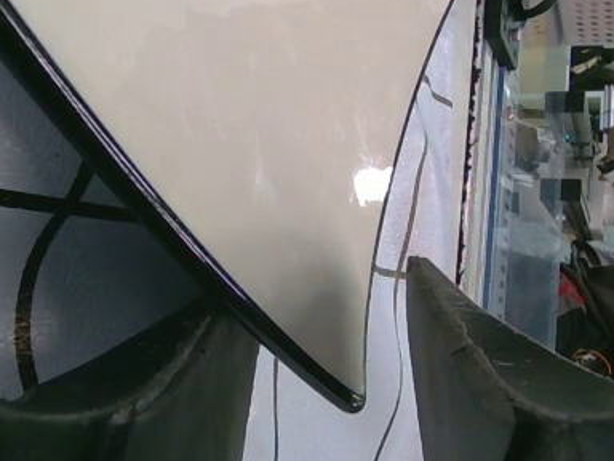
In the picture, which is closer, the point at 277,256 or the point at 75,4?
the point at 75,4

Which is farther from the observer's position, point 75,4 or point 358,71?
point 358,71

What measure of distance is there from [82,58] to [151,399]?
4.8 centimetres

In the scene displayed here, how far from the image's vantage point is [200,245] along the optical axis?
0.345 ft

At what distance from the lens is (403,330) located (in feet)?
0.83

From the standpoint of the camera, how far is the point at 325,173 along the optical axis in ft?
0.49

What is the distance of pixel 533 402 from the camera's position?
64 mm

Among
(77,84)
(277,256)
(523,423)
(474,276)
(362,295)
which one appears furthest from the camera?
(474,276)

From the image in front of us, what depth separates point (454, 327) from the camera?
0.10 metres

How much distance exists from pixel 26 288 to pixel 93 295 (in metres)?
0.01

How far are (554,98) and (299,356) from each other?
2.222 ft

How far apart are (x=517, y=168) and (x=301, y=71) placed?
37.3cm

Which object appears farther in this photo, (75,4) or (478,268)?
(478,268)

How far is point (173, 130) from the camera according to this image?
10.3cm

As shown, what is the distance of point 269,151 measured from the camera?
12.9 centimetres

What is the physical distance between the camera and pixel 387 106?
0.19 metres

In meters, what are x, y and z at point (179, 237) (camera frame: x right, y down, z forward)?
(-0.020, 0.001, 0.097)

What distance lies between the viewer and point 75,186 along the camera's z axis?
10.4 cm

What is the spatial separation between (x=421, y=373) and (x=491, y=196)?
0.967 feet

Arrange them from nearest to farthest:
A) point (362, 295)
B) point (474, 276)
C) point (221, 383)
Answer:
point (221, 383), point (362, 295), point (474, 276)

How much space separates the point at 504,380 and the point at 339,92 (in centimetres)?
10.0

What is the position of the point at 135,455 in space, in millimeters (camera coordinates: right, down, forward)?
(-17, 22, 64)

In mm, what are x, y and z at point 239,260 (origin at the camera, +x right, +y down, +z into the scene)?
(-13, 5, 118)
